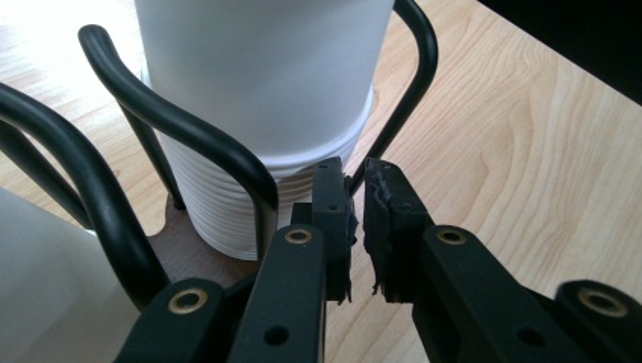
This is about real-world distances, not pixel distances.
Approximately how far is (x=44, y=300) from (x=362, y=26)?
0.085 metres

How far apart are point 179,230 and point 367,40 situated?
142 millimetres

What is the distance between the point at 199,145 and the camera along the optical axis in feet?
0.214

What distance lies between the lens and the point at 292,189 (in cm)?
10.0

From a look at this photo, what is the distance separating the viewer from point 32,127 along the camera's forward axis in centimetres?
6.2

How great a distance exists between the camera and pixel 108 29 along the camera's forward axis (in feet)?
0.813

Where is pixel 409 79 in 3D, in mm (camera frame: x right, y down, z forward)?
(76, -89, 284)

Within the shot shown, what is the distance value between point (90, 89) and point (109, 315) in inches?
7.59

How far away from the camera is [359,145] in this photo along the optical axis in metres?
0.237

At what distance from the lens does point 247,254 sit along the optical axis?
0.163 metres

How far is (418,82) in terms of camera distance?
0.113 m

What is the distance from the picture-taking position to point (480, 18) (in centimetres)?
35.6

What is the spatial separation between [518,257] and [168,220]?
0.219m

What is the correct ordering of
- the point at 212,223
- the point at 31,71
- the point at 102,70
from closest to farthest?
the point at 102,70 < the point at 212,223 < the point at 31,71

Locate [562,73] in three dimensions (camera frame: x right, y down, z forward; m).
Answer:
(0.247, -0.111, 0.333)

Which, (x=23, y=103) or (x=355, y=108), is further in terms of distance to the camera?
(x=355, y=108)

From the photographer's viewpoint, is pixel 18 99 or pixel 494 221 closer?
pixel 18 99
